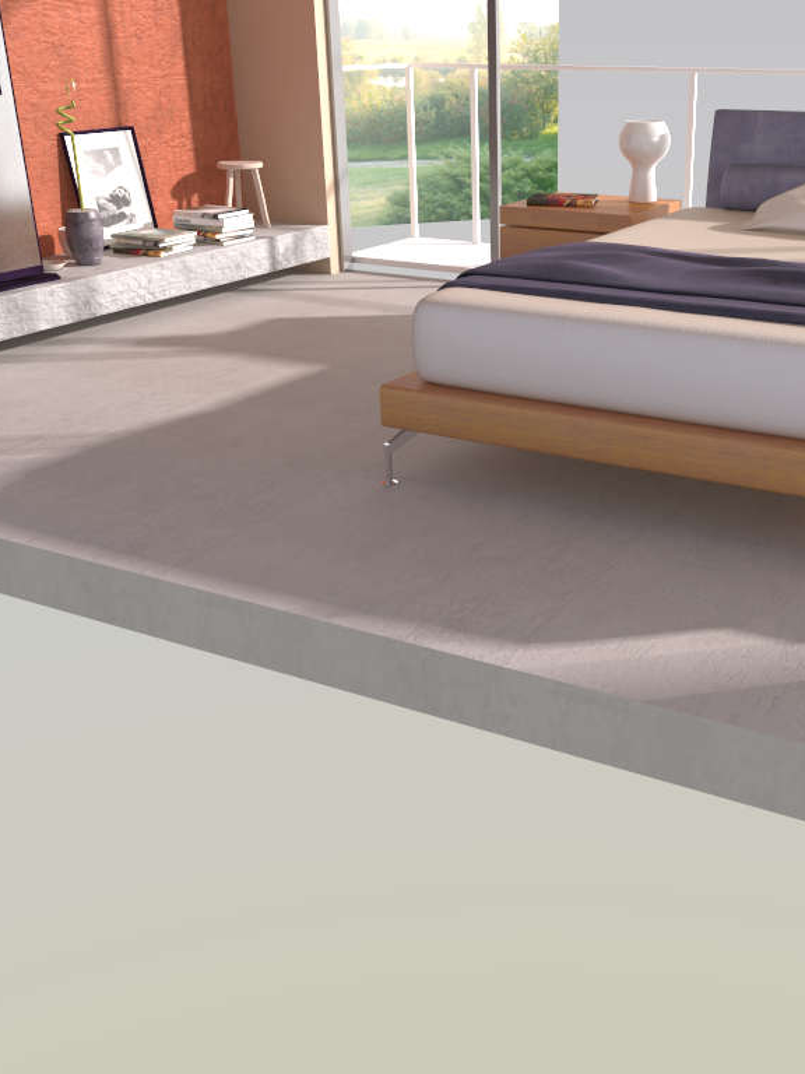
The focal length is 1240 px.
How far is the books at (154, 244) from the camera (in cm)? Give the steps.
Edge pixels: (110, 244), (195, 241)
Physical size ≈ 41.4 cm
Apparent size = √((195 − 110)² + (244 − 241)²) = 85 px
Depth = focal length × physical size ÷ apparent size = 1240 × 41.4 ÷ 85 = 604.0 cm
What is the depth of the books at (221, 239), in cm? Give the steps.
Edge pixels: (195, 239), (255, 237)
Physical size ≈ 30.7 cm
Apparent size = √((255 − 195)² + (239 − 237)²) = 60 px
Depth = focal length × physical size ÷ apparent size = 1240 × 30.7 ÷ 60 = 634.5 cm
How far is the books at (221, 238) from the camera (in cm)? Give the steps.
Edge pixels: (195, 238), (254, 238)
Physical size ≈ 30.1 cm
Apparent size = 254 − 195 = 59 px
Depth = focal length × physical size ÷ apparent size = 1240 × 30.1 ÷ 59 = 632.6 cm
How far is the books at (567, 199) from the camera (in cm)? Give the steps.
Edge pixels: (526, 199), (598, 200)
Physical size ≈ 31.5 cm
Apparent size = √((598 − 526)² + (200 − 199)²) = 72 px
Depth = focal length × physical size ÷ apparent size = 1240 × 31.5 ÷ 72 = 542.5 cm
